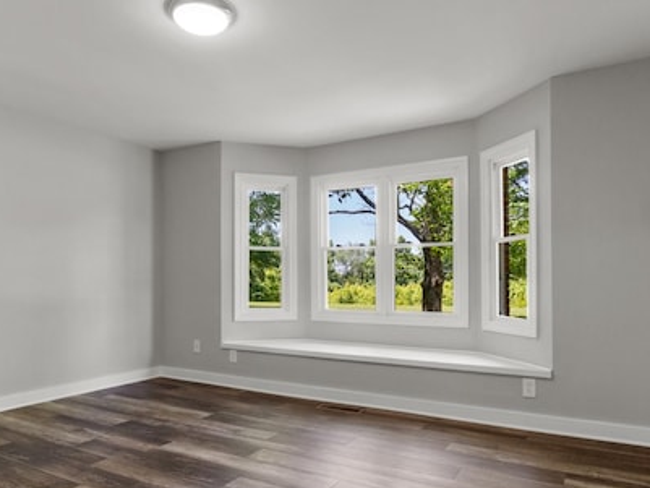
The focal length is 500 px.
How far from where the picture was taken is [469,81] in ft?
12.1

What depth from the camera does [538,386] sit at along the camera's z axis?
3.46 m

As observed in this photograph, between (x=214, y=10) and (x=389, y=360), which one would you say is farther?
(x=389, y=360)

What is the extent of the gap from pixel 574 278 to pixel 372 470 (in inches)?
73.8

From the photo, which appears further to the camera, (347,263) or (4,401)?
(347,263)

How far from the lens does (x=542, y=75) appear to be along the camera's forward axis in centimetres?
355

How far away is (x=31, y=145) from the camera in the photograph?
14.0 feet

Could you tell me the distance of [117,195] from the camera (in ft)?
16.4

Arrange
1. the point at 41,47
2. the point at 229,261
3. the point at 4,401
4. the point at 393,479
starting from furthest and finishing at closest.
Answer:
the point at 229,261, the point at 4,401, the point at 41,47, the point at 393,479

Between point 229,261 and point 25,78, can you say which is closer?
point 25,78

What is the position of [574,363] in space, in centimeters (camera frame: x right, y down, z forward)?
(167, 81, 335)

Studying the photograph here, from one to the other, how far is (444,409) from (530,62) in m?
2.52

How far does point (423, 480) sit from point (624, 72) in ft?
9.26

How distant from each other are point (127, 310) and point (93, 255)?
672mm

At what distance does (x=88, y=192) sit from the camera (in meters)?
4.71

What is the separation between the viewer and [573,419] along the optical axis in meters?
3.33

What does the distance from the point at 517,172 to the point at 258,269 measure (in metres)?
2.67

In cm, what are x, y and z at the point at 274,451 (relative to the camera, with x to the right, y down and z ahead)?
(-31, 129, 303)

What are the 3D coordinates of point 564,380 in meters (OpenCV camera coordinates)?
(1.62, 0.93, 3.38)

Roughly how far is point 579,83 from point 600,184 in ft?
2.28

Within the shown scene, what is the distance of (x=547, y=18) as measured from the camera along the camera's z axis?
9.26ft

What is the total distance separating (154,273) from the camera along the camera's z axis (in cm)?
536

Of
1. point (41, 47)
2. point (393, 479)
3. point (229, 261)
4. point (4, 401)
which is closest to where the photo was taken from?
point (393, 479)
